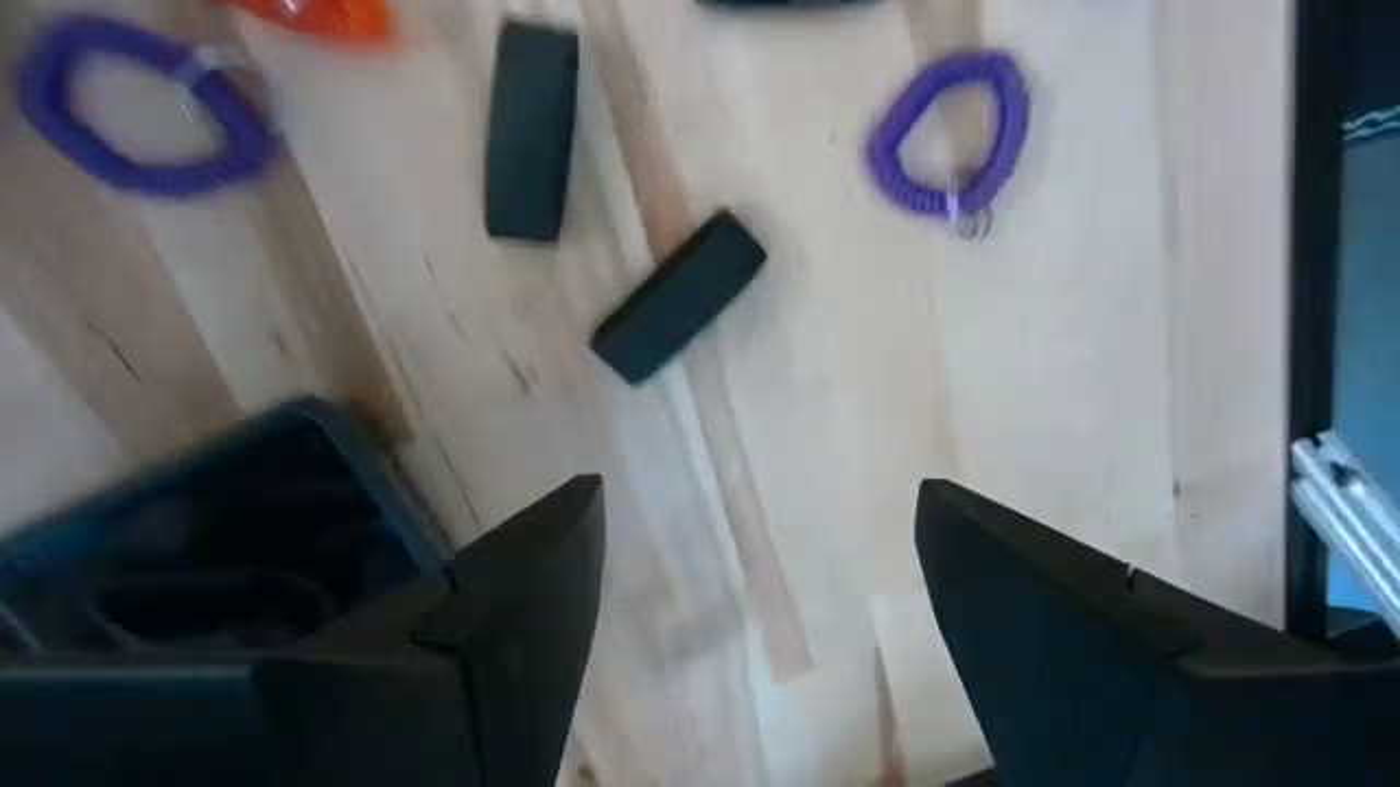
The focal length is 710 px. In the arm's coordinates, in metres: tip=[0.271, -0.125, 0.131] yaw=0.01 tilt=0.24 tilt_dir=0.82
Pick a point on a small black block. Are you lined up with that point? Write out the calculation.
Small black block: at (707, 272)
Going straight down, the gripper lands at: (672, 390)
Gap right in the picture ≈ 0.009 m
Gap up in the picture ≈ 0.039 m
Picture right, in the arm's axes = (cos(yaw), sin(yaw)) = (cos(0.01), sin(0.01)) = (1.000, 0.010)
Picture up, in the arm's axes = (-sin(yaw), cos(yaw)) = (-0.010, 1.000)
Move = gap right · picture right + gap up · picture up = 0.009 · (1.000, 0.010) + 0.039 · (-0.010, 1.000) = (0.009, 0.039) m
Target = tip + move = (0.271, -0.125) + (0.009, 0.039) = (0.280, -0.086) m
Length of the move = √(0.009² + 0.039²) = 0.040 m
Lined up (within 0.02 m)? 0.040 ≥ 0.02, so no
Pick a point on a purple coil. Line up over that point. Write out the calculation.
Purple coil: at (974, 66)
Going straight down, the gripper lands at: (672, 390)
Gap right in the picture ≈ 0.092 m
Gap up in the picture ≈ 0.101 m
Picture right, in the arm's axes = (cos(yaw), sin(yaw)) = (cos(0.01), sin(0.01)) = (1.000, 0.010)
Picture up, in the arm's axes = (-sin(yaw), cos(yaw)) = (-0.010, 1.000)
Move = gap right · picture right + gap up · picture up = 0.092 · (1.000, 0.010) + 0.101 · (-0.010, 1.000) = (0.091, 0.102) m
Target = tip + move = (0.271, -0.125) + (0.091, 0.102) = (0.362, -0.023) m
Length of the move = √(0.091² + 0.102²) = 0.137 m
Lined up already (within 0.02 m)? 0.137 ≥ 0.02, so no
